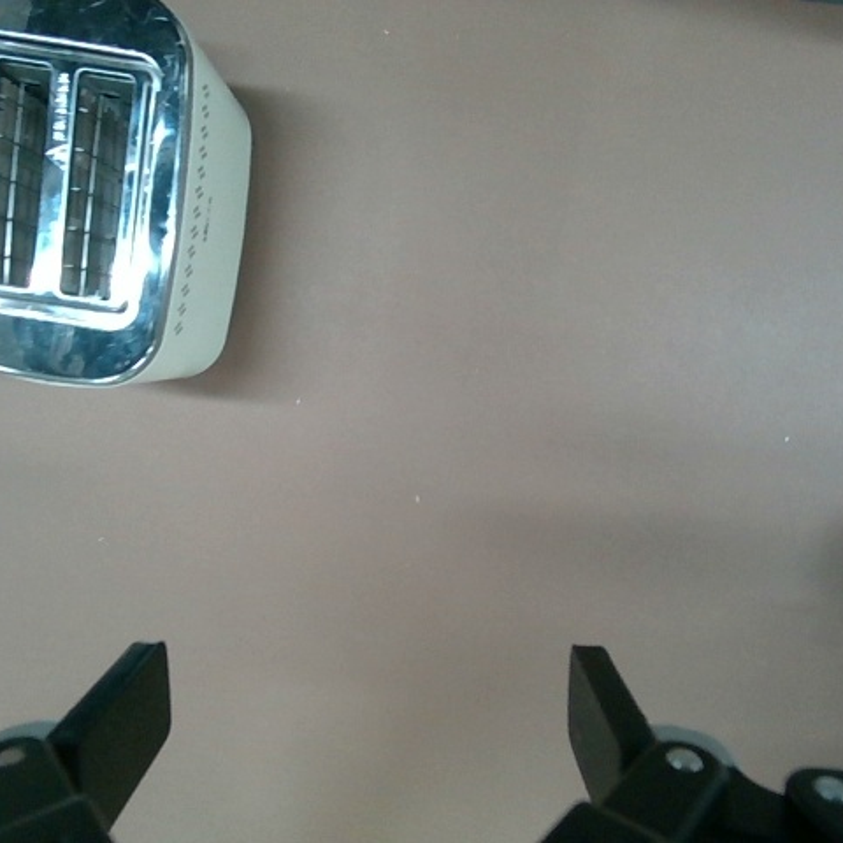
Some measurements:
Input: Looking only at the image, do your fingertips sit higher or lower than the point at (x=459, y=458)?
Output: lower
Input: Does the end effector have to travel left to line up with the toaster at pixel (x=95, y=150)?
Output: yes
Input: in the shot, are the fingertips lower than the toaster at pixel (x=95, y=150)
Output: yes
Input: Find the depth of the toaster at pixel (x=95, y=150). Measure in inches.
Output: 18.0
